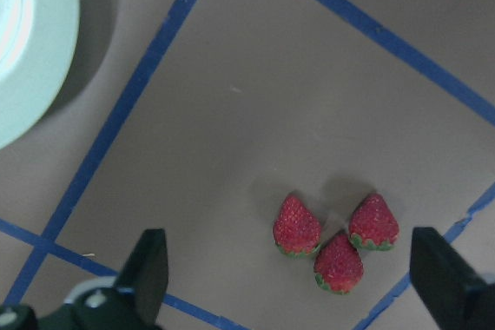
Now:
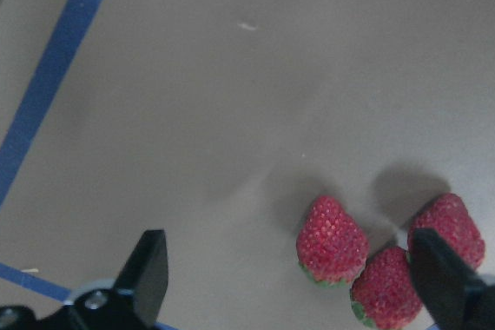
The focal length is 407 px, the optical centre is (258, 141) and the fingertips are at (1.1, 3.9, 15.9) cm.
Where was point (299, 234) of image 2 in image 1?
[274, 222]
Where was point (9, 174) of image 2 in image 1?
[83, 184]
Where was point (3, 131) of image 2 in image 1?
[83, 155]
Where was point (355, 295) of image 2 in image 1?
[316, 268]
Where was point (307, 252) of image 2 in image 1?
[279, 232]
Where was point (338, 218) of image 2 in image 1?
[299, 209]
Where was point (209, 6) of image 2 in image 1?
[214, 78]
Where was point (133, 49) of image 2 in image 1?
[168, 103]
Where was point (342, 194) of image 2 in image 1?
[303, 196]
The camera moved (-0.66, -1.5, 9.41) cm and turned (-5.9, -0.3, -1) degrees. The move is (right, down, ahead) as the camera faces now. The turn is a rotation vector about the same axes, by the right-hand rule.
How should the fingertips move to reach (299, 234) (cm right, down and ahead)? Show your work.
In image 1: (274, 222)
Lens distortion: small
With the camera's turn undone = (274, 222) rotated by (5.9, 0.3, 1) degrees = (275, 179)
Parallax in y = 179 − 234 = -55 px
Pixels from centre = 179 − 141 = 38 px
Depth = (focal length × move down − pixels from centre × move ahead) ÷ parallax = (407 × (-1.5) − 38 × 9.41) ÷ (-55) = (-610.5 − 357.58) ÷ (-55) = -968.08 ÷ (-55) = 17.6 cm
Right of the camera = (x − centre x) × depth ÷ focal length = (299 − 258) × 17.6 ÷ 407 = 1.8 cm
Down from the camera = (y − centre y) × depth ÷ focal length = (234 − 141) × 17.6 ÷ 407 = 4.0 cm
Offset = (right, down, depth) − fingertips = (1.8, 4.0, 17.6) − (1.1, 3.9, 15.9) = (0.7, 0.1, 1.7) cm
Between the fingers? no
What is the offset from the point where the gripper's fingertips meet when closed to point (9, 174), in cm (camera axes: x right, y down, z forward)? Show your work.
In image 1: (83, 184)
Lens distortion: small
With the camera's turn undone = (83, 184) rotated by (5.9, 0.3, 1) degrees = (86, 139)
Parallax in x = 86 − 9 = 77 px
Pixels from centre = 86 − 258 = -172 px
Depth = (focal length × move right − pixels from centre × move ahead) ÷ parallax = (407 × (-0.66) − (-172) × 9.41) ÷ 77 = (-268.62 − (-1618.52)) ÷ 77 = 1349.9 ÷ 77 = 17.5 cm
Right of the camera = (x − centre x) × depth ÷ focal length = (9 − 258) × 17.5 ÷ 407 = -10.7 cm
Down from the camera = (y − centre y) × depth ÷ focal length = (174 − 141) × 17.5 ÷ 407 = 1.4 cm
Offset = (right, down, depth) − fingertips = (-10.7, 1.4, 17.5) − (1.1, 3.9, 15.9) = (-11.8, -2.5, 1.6) cm
Between the fingers? no
